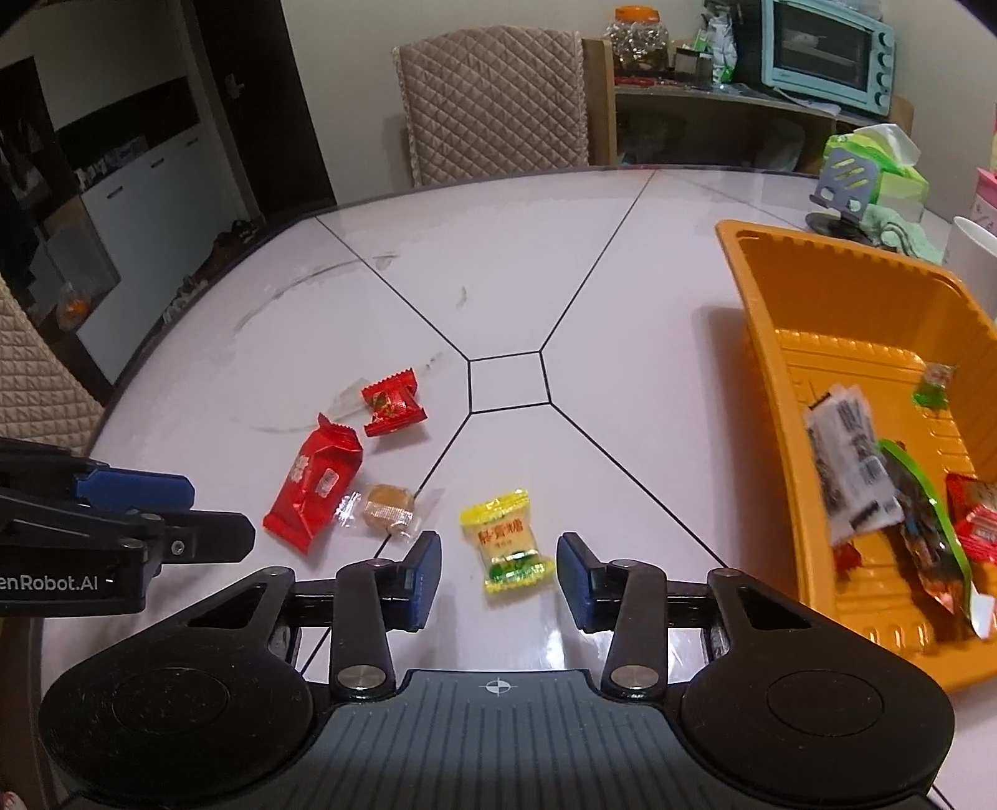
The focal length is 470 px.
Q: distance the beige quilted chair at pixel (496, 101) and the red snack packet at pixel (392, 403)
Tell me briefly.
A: Best guess: 98.5 centimetres.
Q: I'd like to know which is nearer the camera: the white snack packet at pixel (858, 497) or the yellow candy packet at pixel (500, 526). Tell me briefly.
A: The white snack packet, by the look of it.
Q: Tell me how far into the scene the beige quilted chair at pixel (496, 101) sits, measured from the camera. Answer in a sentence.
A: It's about 88.6 centimetres away.
